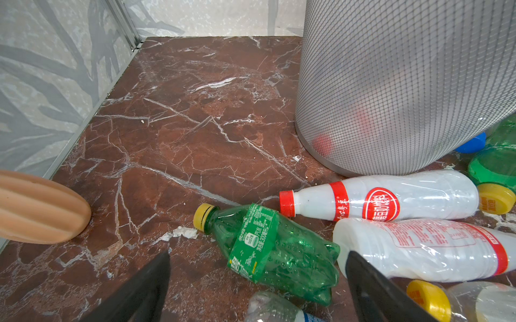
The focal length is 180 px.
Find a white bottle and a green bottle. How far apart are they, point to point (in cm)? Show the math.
White bottle: pixel (429, 249), depth ≈ 16.2 cm
Green bottle: pixel (276, 253), depth ≈ 17.9 cm
Offset across the image ≈ 13.5 cm
Depth offset = 17.9 − 16.2 = 1.7 cm
Total distance = √(offset across the image² + depth offset²) = √(13.5² + 1.7²) = 13.6 cm
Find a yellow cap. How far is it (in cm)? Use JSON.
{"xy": [427, 294], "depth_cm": 15.7}
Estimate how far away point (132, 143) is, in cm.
30.3
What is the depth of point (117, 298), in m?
0.065
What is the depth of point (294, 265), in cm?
17.0
